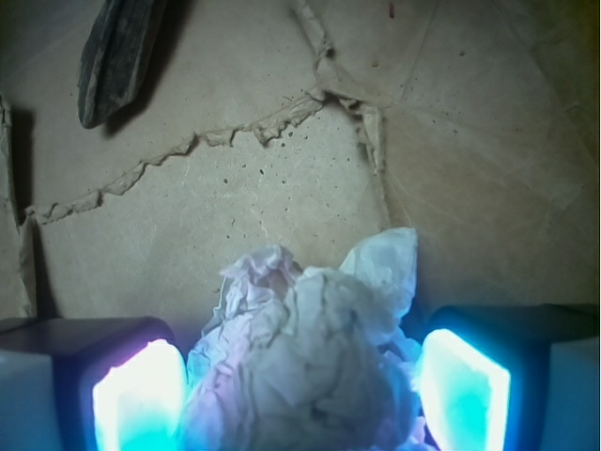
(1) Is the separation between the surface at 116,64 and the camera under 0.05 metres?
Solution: No.
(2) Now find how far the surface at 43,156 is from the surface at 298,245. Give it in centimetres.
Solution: Somewhere around 8.7 centimetres.
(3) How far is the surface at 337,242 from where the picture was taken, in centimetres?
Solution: I'd say 8.1 centimetres.
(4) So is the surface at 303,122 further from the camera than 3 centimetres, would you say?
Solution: Yes.
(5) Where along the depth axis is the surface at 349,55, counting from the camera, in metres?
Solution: Its depth is about 0.083 metres.
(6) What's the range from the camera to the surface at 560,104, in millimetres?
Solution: Roughly 73 millimetres from the viewpoint.
